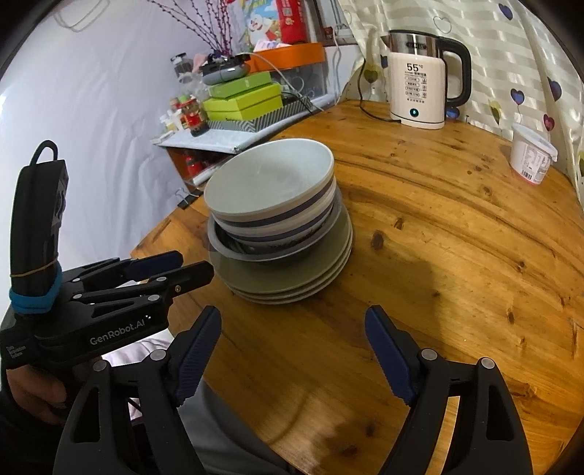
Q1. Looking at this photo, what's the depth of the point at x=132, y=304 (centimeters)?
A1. 9.6 cm

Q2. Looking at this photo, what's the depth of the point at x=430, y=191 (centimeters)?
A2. 26.2 cm

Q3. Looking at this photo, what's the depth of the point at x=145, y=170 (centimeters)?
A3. 91.5 cm

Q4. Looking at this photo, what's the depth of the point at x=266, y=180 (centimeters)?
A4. 20.5 cm

